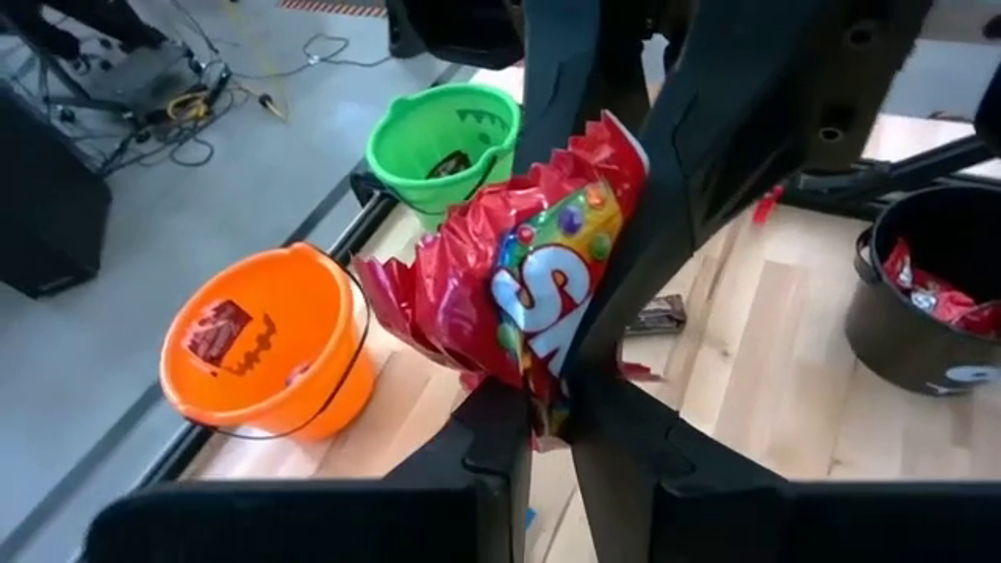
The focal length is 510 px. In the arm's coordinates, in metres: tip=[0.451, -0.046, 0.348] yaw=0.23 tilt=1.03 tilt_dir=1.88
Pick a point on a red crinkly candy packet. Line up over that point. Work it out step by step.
Red crinkly candy packet: at (532, 268)
Spot straight below the gripper: (552, 374)
Error right in the picture ≈ 0.000 m
Error up in the picture ≈ -0.001 m
Picture right, in the arm's axes = (cos(yaw), sin(yaw)) = (cos(0.23), sin(0.23)) = (0.974, 0.228)
Picture up, in the arm's axes = (-sin(yaw), cos(yaw)) = (-0.228, 0.974)
Move = error right · picture right + error up · picture up = 0.000 · (0.974, 0.228) + (-0.001) · (-0.228, 0.974) = (0.000, -0.001) m
New position = tip + move = (0.451, -0.046) + (0.000, -0.001) = (0.451, -0.047) m
Distance to move = √(0.000² + (-0.001)²) = 0.001 m
Lined up before moving (within 0.02 m)? 0.001 < 0.02, so yes
